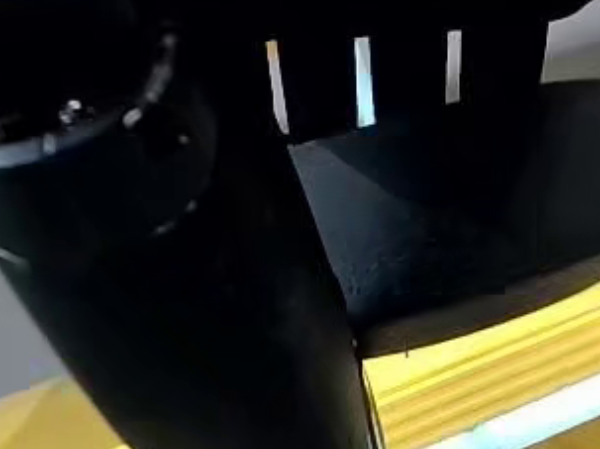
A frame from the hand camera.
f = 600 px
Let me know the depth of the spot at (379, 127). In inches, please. Roughly 3.5 in.
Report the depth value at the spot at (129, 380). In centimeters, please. Roughly 6.2 cm.
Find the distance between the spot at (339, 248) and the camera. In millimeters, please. Roughly 79 mm.
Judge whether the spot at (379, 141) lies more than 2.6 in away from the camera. Yes.
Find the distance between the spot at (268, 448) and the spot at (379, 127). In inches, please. Roughly 1.9 in.
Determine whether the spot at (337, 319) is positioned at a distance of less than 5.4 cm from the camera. No.
